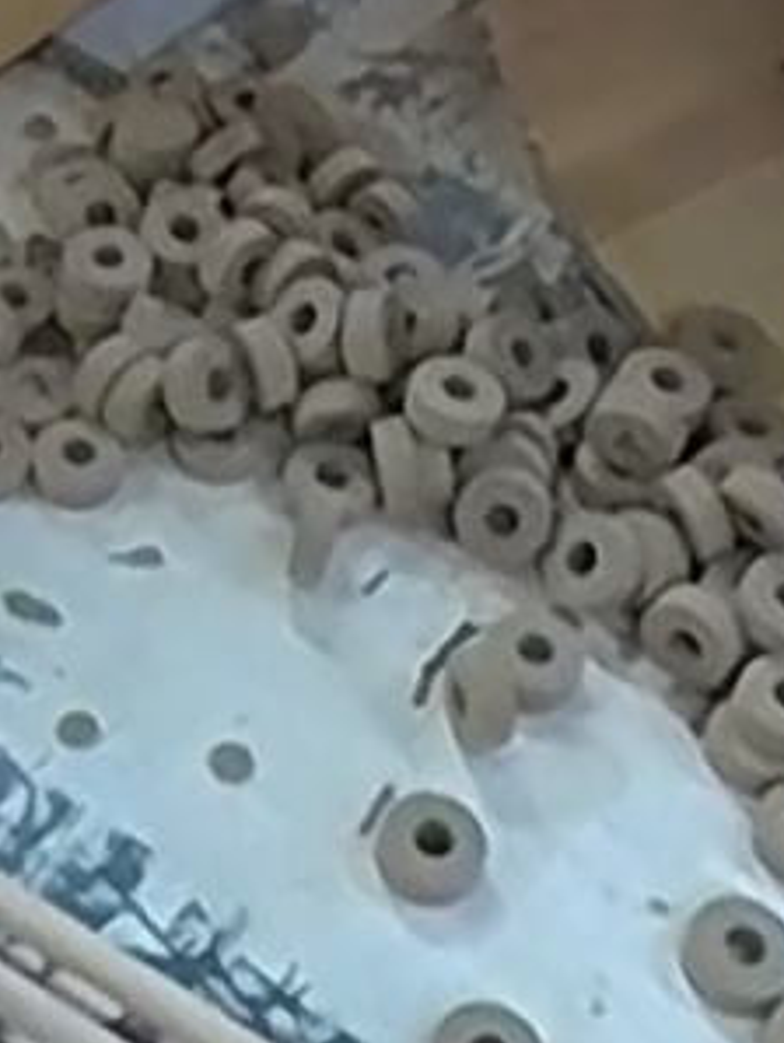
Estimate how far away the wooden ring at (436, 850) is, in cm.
52.3
